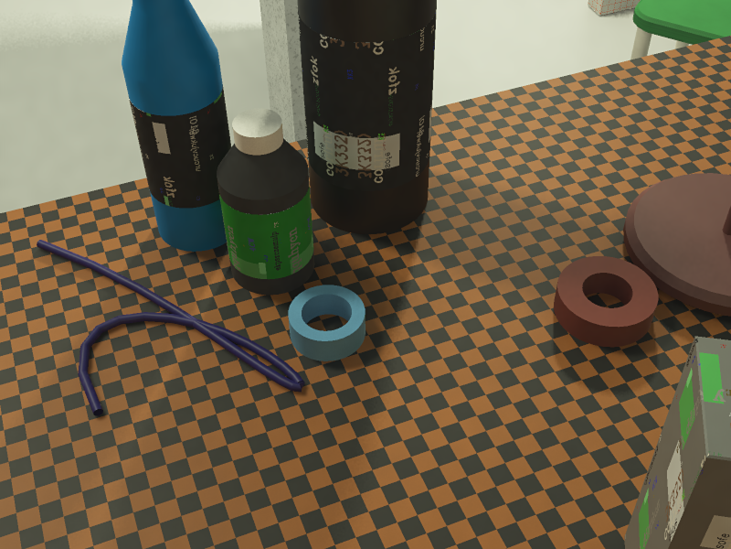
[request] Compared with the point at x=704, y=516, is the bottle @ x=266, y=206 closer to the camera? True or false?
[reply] false
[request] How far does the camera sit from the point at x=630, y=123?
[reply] Estimated at 76.5 cm.
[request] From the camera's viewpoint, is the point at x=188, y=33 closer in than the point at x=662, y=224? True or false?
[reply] true
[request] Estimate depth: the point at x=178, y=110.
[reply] Estimated at 58.0 cm.
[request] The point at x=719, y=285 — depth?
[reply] The camera is 60.8 cm from the point at x=719, y=285.
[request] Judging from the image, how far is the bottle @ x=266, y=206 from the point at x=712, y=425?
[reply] They're about 31.0 cm apart.
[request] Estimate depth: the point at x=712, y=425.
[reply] Approximately 35.5 cm.
